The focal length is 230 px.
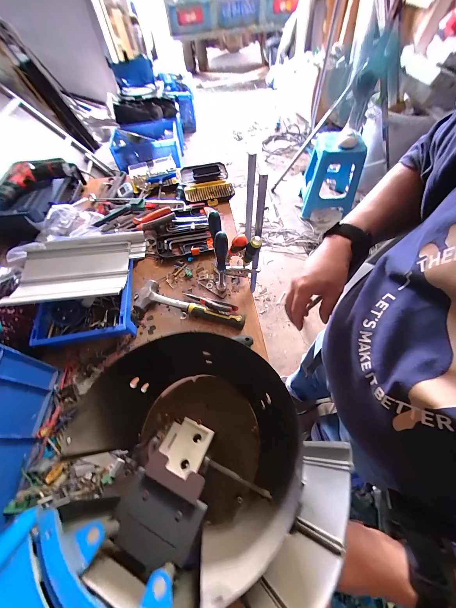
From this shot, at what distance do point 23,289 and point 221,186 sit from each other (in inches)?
26.52

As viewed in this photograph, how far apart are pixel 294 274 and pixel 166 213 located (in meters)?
0.920

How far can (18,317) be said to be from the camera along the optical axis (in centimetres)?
54.4

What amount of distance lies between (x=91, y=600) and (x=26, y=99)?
261.6 cm

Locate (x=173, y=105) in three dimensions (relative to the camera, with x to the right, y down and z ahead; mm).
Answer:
(-431, -1573, 1809)

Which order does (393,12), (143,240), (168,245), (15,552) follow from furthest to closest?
1. (393,12)
2. (168,245)
3. (143,240)
4. (15,552)

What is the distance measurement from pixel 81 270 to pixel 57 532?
486 millimetres

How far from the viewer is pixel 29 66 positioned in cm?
157.8

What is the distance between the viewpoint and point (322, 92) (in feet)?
5.320

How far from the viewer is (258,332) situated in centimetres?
58.4

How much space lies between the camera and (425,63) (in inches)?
48.79

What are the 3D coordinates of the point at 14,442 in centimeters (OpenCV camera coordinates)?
(-40.1, 26.1, 43.0)

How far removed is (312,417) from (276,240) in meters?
1.098

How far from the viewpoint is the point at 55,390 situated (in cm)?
51.3

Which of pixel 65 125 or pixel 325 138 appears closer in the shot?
pixel 325 138

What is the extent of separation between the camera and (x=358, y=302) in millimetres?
294

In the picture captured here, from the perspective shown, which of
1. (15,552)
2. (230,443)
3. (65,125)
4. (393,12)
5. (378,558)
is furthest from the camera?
(65,125)

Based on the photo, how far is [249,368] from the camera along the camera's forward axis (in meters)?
0.486

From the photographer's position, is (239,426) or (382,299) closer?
(382,299)

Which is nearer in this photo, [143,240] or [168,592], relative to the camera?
[168,592]

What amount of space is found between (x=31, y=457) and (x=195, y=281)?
0.520 metres

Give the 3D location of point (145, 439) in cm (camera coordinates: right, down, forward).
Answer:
(-17.2, 28.0, 47.4)

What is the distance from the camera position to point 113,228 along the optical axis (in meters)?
0.742
